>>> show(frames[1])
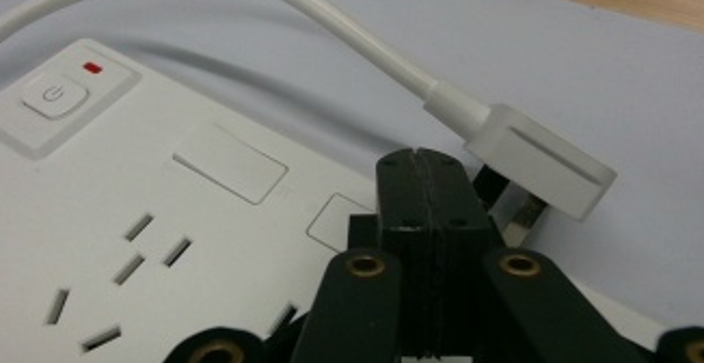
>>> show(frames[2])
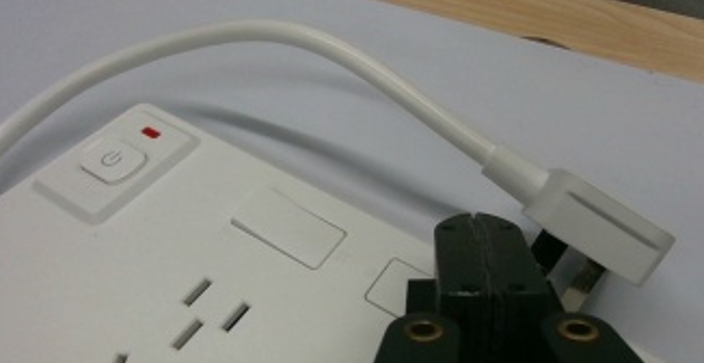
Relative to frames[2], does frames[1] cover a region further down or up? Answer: down
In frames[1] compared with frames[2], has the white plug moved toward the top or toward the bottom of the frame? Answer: toward the top
